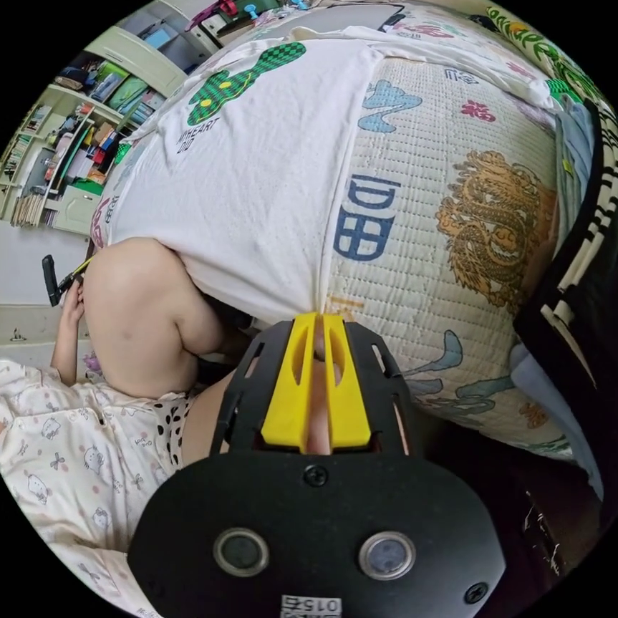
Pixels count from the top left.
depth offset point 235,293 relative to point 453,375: 3.4in
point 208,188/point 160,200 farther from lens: point 160,200
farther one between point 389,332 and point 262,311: point 262,311
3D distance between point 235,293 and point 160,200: 13.5in
